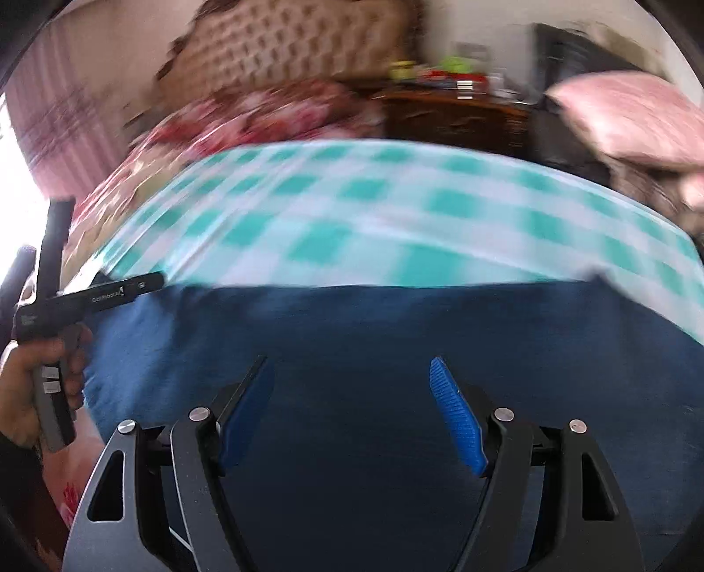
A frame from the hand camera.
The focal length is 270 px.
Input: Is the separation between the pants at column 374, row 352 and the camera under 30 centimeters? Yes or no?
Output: Yes.
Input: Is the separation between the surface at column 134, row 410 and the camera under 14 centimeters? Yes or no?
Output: No.
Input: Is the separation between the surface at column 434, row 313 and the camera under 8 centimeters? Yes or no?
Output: No.
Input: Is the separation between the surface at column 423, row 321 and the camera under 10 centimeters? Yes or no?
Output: No.
